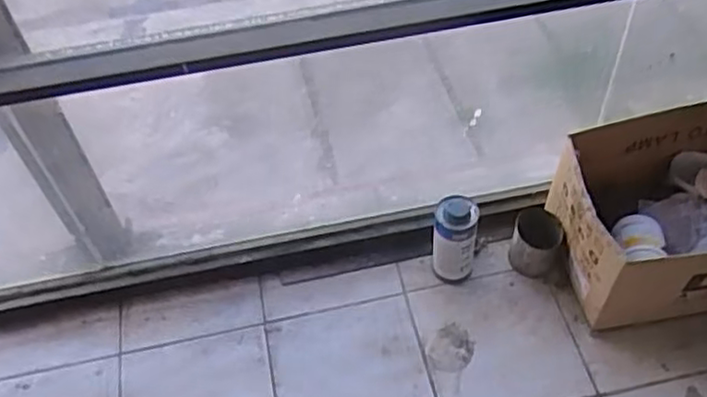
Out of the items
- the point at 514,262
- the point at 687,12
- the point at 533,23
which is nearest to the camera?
the point at 687,12

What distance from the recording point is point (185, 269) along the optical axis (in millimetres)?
1584

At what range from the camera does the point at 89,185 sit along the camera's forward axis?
4.637 ft

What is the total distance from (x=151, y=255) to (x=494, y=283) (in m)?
0.786

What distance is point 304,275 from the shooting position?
1.557m

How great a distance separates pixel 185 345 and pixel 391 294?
462mm

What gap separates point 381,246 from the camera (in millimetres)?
1568

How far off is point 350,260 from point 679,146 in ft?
2.454

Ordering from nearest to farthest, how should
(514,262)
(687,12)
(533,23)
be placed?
(687,12) → (514,262) → (533,23)

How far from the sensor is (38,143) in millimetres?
1254

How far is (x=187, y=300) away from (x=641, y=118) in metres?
1.046

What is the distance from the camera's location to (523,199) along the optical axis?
1.568 metres

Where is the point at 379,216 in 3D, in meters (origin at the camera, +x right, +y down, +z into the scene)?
(0.059, 0.041, 1.556)

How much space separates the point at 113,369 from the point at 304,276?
450 mm

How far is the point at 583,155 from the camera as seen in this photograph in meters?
1.377

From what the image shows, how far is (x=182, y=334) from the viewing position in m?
1.511

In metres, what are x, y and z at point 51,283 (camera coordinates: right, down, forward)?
(-0.680, 0.192, 1.549)

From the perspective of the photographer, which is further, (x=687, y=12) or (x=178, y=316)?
(x=178, y=316)

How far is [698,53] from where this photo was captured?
4.458ft

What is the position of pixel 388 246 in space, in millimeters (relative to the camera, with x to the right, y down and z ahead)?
(79, 110, 1562)

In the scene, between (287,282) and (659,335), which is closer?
(659,335)

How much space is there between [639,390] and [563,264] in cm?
28.4

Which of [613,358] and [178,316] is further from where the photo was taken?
[178,316]
